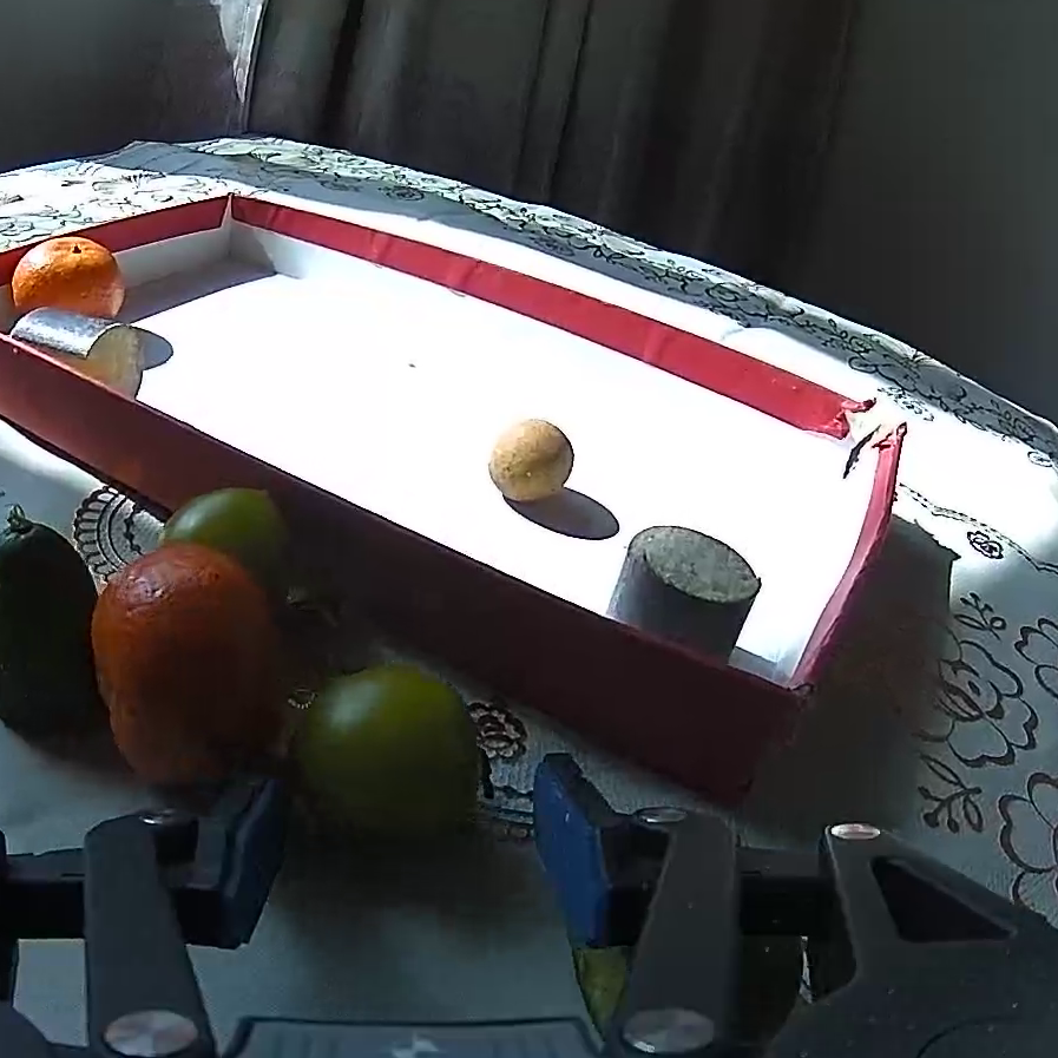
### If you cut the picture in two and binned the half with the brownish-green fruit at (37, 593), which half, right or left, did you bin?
Left

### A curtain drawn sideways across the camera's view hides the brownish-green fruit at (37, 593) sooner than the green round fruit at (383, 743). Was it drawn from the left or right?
Left

